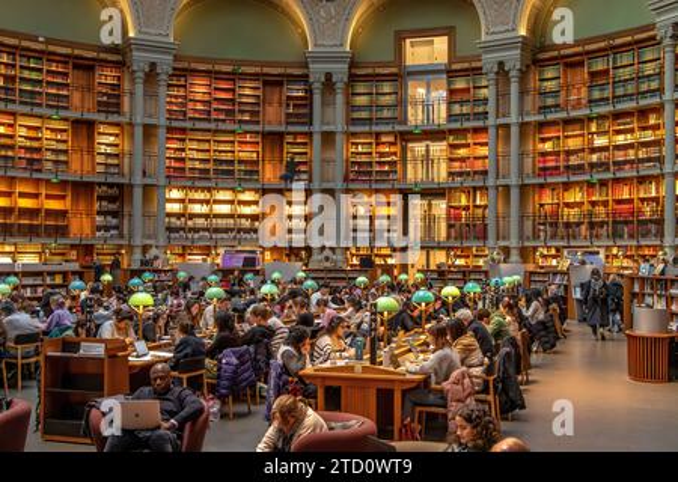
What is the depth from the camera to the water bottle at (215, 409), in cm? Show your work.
Opposite edges: (215, 398), (215, 421)
Real size parallel to the image plane ≈ 23.1 cm
Size in pixels = 421 - 398 = 23 px
Focal length ≈ 770 px
Distance from the camera = focal length * real size / size in pixels = 770 * 23.1 / 23 = 773.3 cm
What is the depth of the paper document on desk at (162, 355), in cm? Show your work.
Opposite edges: (149, 352), (172, 356)
Real size parallel to the image plane ≈ 24.5 cm
Size in pixels = sqrt((172 - 149)^2 + (356 - 352)^2) = 23 px
Distance from the camera = focal length * real size / size in pixels = 770 * 24.5 / 23 = 820.2 cm
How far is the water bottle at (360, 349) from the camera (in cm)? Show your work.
Opposite edges: (360, 336), (359, 360)
Real size parallel to the image plane ≈ 22.4 cm
Size in pixels = sqrt((360 - 359)^2 + (360 - 336)^2) = 24 px
Distance from the camera = focal length * real size / size in pixels = 770 * 22.4 / 24 = 718.7 cm
